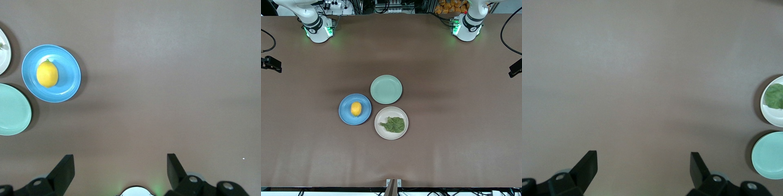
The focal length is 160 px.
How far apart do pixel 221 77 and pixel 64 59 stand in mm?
576

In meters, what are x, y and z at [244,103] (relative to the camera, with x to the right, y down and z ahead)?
(0.451, 0.021, 0.622)

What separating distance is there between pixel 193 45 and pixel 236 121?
361 millimetres

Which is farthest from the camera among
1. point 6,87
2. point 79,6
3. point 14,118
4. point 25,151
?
point 25,151

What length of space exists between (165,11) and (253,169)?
77.2 centimetres

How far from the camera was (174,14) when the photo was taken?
0.529m

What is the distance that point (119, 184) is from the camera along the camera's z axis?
70.3 centimetres

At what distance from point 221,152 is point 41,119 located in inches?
29.93

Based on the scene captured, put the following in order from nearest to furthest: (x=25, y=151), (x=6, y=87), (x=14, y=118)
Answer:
(x=6, y=87) < (x=14, y=118) < (x=25, y=151)

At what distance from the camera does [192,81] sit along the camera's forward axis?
1.939ft

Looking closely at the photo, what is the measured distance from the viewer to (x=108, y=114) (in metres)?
0.614

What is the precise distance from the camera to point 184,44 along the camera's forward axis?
55.5cm

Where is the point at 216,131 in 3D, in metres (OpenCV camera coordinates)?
(0.352, 0.135, 0.650)

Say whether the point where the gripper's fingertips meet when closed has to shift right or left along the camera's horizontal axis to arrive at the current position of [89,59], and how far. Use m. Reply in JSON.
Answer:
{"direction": "left", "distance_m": 0.137}

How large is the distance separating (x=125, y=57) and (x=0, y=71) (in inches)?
17.15

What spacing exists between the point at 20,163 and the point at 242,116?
37.12 inches

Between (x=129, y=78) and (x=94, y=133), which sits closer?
(x=129, y=78)

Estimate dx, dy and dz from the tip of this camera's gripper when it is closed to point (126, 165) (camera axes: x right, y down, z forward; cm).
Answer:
(-1.0, 22.9, 51.5)

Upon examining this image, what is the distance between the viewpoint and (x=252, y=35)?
554 mm

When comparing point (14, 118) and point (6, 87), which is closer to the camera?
point (6, 87)

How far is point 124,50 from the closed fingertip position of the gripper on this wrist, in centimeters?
45.2

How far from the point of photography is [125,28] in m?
0.536

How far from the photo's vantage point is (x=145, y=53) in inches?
21.99

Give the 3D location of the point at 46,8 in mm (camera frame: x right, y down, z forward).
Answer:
(-277, -296, 511)

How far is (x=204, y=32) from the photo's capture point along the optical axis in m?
0.547

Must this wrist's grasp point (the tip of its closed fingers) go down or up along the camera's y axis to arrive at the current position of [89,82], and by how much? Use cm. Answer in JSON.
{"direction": "up", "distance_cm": 11.8}

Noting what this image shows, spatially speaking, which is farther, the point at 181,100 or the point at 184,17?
the point at 181,100
